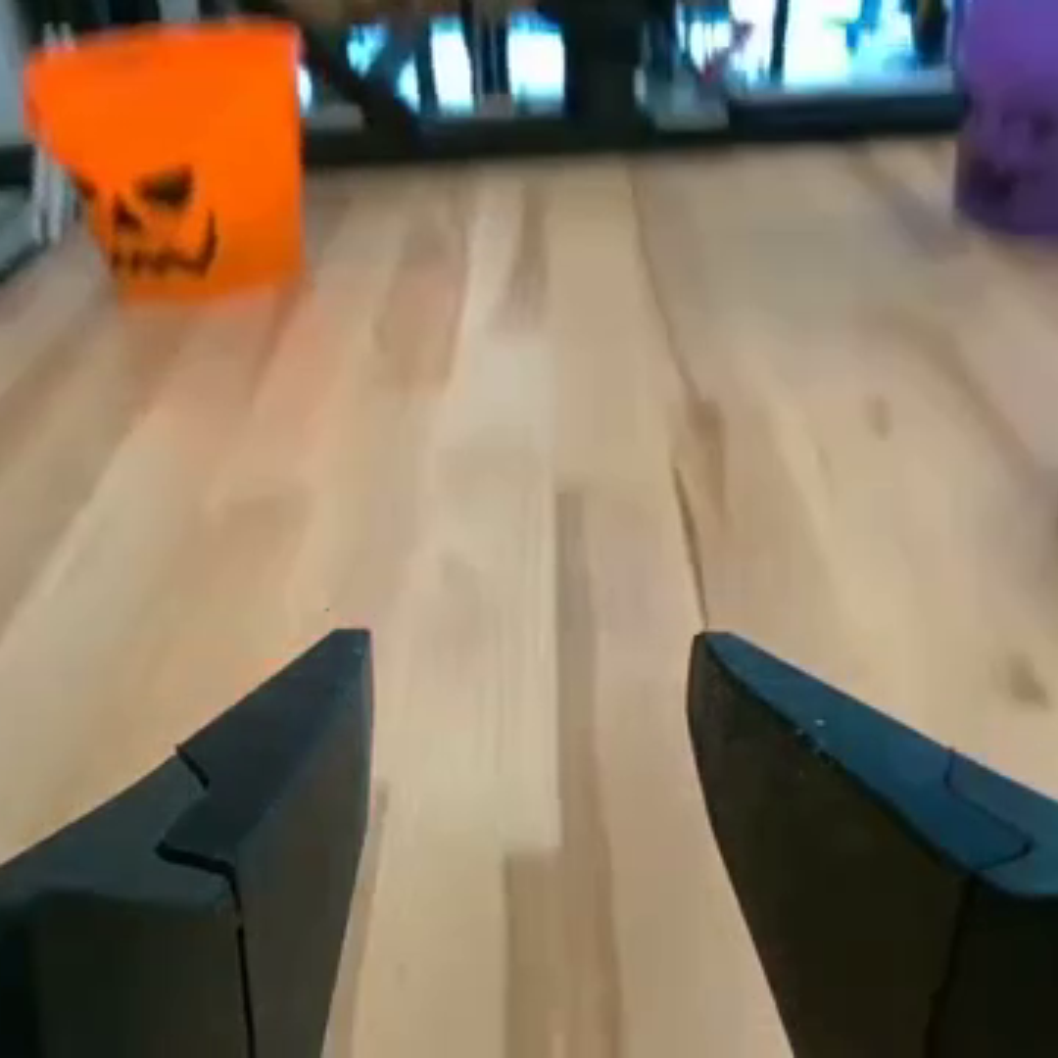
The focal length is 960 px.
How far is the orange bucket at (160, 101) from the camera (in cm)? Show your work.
Physical size ≈ 12.0 cm
Edge pixels: (61, 163), (299, 157)
Apparent size = sqrt((299 - 61)^2 + (163 - 157)^2) = 238 px
Depth = focal length * physical size / apparent size = 960 * 12.0 / 238 = 48.4 cm
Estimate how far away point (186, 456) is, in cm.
37.6
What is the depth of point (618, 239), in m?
0.54
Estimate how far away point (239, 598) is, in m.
0.30
